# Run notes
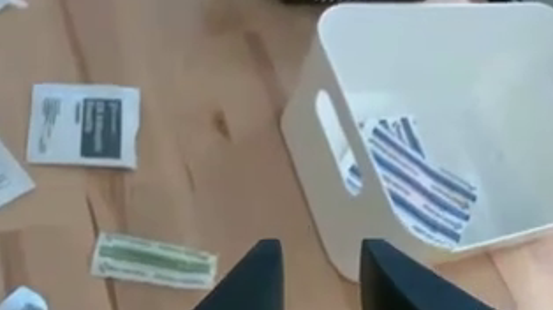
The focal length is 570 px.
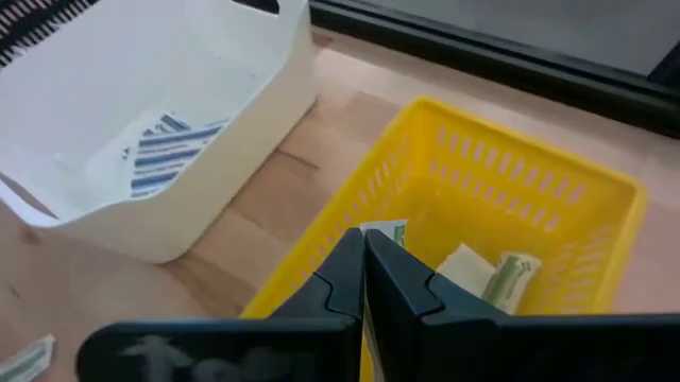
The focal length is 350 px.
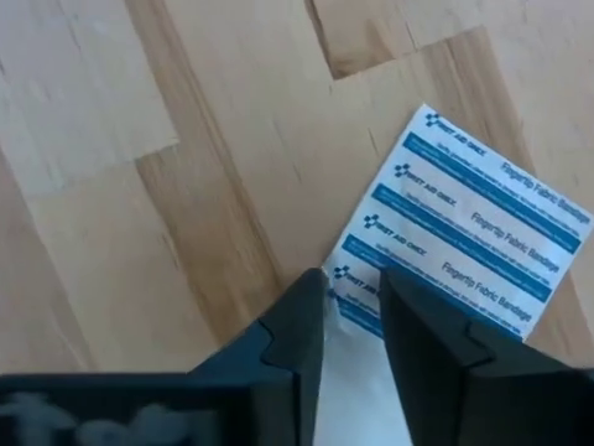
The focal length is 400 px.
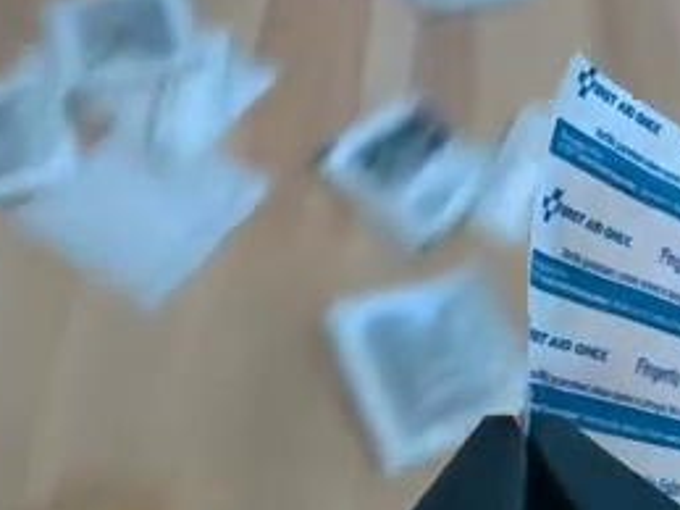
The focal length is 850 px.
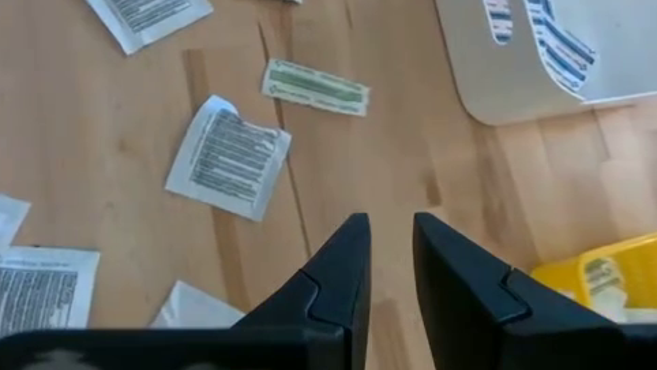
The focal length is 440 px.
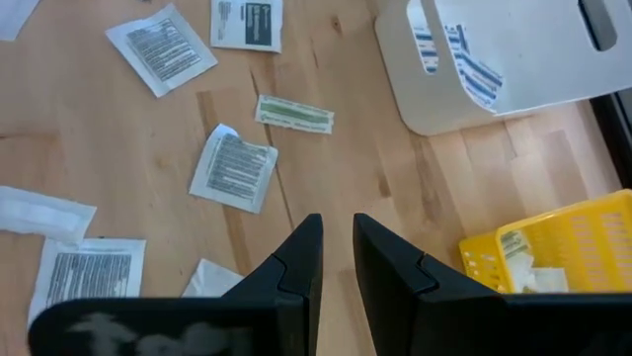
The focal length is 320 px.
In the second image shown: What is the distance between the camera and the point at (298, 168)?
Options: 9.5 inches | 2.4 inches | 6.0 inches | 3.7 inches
9.5 inches
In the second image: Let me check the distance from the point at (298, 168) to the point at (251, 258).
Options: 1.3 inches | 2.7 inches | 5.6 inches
2.7 inches
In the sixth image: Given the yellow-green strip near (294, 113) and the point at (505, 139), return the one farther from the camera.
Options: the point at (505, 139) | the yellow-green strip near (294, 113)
the point at (505, 139)
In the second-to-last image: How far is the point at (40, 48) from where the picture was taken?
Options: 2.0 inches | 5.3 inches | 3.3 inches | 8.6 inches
8.6 inches
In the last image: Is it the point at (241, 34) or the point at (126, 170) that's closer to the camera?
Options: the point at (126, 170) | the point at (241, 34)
the point at (126, 170)
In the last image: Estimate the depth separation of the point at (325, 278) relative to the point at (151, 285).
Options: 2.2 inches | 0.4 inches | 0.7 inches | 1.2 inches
1.2 inches
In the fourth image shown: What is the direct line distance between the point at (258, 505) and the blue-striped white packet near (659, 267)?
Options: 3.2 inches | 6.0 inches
6.0 inches
